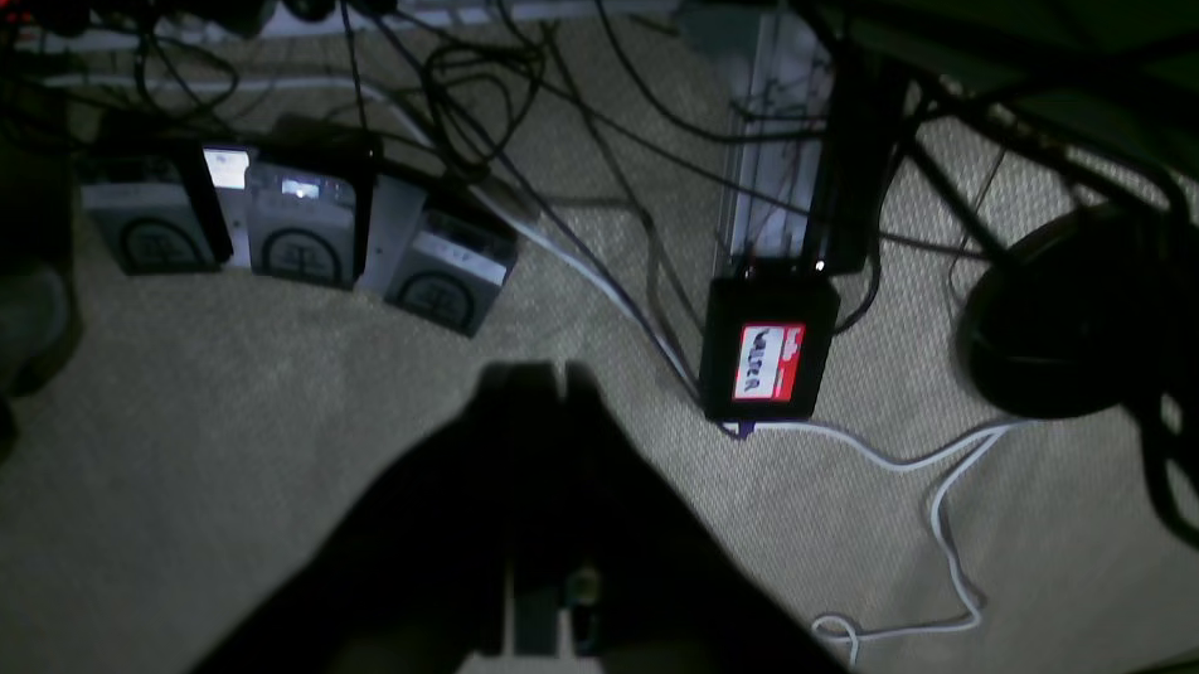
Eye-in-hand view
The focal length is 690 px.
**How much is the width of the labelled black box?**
approx. 102 millimetres

